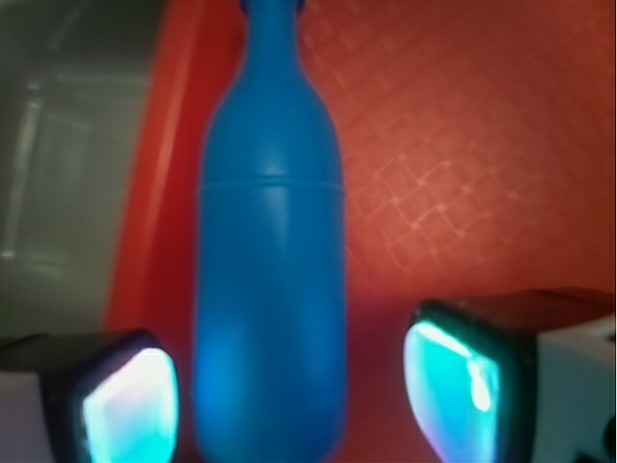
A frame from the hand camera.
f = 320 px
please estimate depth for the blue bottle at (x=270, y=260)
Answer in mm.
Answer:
Roughly 69 millimeters
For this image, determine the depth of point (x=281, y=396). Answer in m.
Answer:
Roughly 0.067 meters
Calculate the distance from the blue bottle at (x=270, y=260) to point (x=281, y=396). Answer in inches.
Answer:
Roughly 1.1 inches
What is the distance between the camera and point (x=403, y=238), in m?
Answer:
Roughly 0.092 meters
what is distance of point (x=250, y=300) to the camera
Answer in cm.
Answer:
Roughly 6.9 centimeters
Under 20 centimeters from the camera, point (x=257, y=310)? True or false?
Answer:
True
